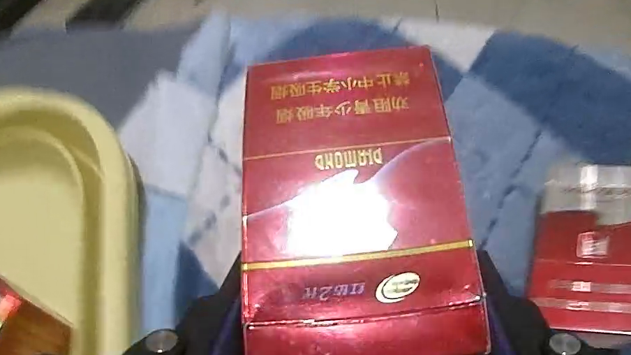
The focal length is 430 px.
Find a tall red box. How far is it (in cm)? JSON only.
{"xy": [359, 263], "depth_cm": 9.7}
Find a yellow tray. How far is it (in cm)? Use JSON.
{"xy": [21, 187], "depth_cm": 22.2}
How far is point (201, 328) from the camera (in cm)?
8.0
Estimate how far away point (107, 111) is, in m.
0.27
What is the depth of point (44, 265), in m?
0.19
